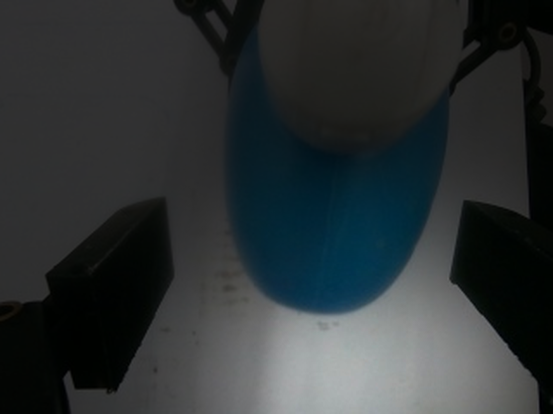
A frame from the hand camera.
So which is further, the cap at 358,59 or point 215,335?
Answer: point 215,335
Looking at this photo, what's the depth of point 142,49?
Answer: 34.1 cm
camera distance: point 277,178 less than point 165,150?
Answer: yes
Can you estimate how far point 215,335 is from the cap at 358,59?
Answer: 27.6 cm
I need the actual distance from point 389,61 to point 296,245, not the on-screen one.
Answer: 4.5 cm
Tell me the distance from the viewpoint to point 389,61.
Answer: 5.9 cm
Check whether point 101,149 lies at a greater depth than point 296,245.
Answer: yes
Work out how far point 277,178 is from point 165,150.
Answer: 26.2 cm
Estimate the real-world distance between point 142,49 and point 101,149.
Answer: 10.0 cm
